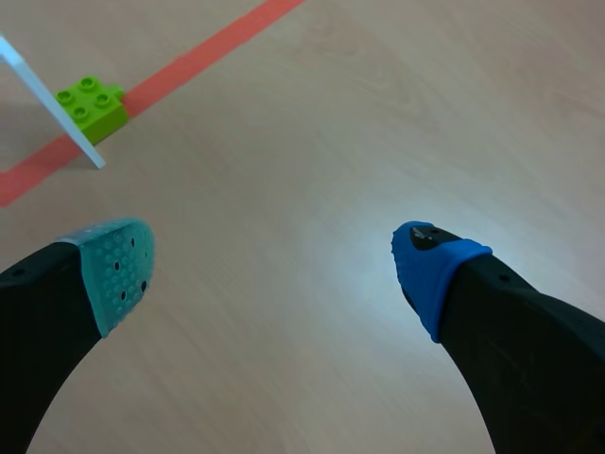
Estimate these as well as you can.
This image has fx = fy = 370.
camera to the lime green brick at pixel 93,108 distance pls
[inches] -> 9.2 in
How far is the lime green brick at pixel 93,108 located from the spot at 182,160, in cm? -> 6.4 cm
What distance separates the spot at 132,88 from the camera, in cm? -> 26.1 cm
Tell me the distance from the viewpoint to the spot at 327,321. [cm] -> 22.9 cm
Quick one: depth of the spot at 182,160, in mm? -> 250 mm
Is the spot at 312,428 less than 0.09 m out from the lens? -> no
